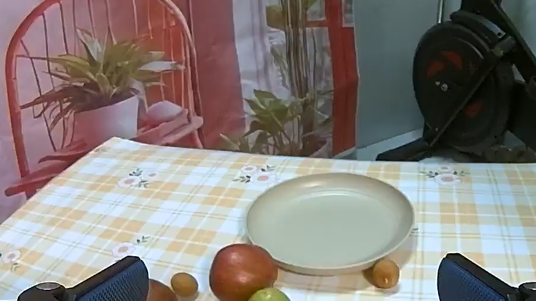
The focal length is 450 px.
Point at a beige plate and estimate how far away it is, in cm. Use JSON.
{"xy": [394, 208], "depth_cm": 53.7}
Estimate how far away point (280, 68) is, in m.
1.109
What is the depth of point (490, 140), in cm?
145.1
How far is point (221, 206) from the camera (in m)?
0.596
